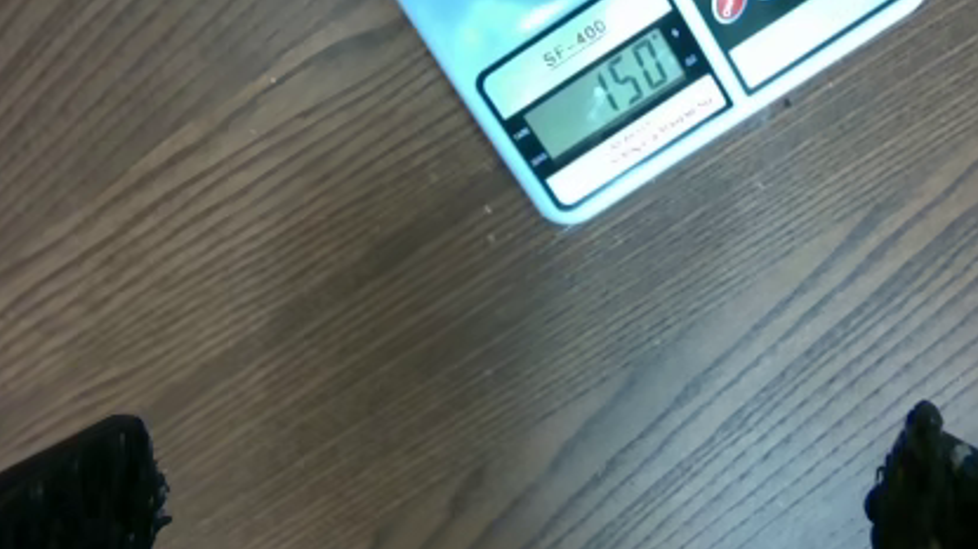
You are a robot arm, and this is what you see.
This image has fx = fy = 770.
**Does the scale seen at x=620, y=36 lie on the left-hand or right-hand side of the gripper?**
right

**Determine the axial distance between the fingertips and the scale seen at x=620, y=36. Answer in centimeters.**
17

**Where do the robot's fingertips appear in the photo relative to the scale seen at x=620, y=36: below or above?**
below

